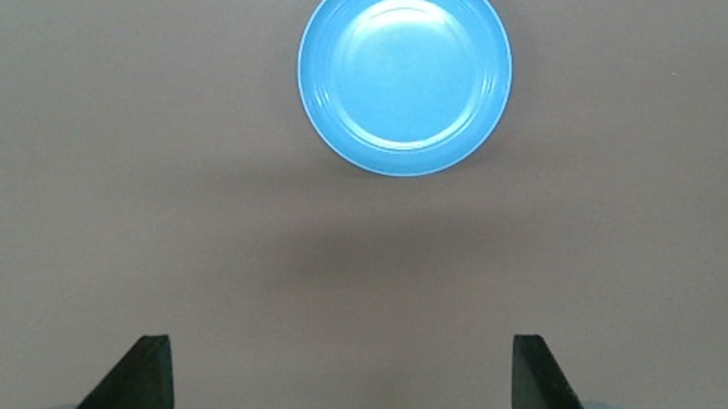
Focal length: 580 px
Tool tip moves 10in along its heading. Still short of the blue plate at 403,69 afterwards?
Yes.

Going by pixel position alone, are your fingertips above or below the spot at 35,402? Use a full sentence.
The fingertips appear above the spot at 35,402 in the photo.

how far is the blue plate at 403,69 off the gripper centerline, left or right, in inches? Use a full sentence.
The arm's lateral step to align the jaws with the blue plate at 403,69 is 1.2in to the right.

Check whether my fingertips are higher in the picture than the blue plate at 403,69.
No.

